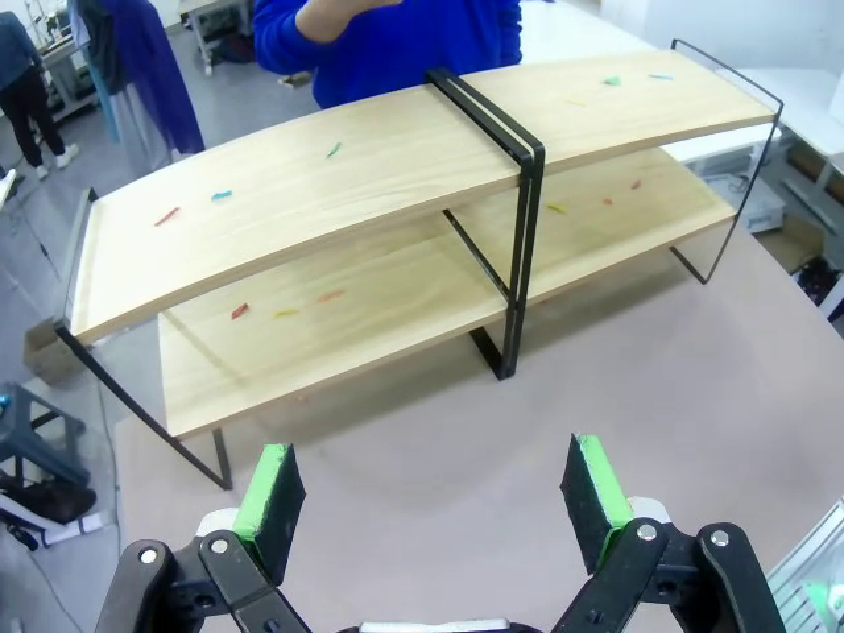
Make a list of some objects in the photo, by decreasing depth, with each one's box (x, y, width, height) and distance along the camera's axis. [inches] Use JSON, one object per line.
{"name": "white table", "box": [41, 36, 58, 85], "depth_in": 107.9}
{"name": "cardboard box", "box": [756, 214, 70, 60], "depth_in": 70.2}
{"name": "cardboard box", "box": [22, 320, 61, 66], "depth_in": 61.6}
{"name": "white table", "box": [521, 0, 249, 164], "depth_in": 54.9}
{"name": "blue plastic stool", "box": [0, 382, 90, 103], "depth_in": 43.3}
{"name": "white table", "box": [115, 228, 729, 405], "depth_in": 22.6}

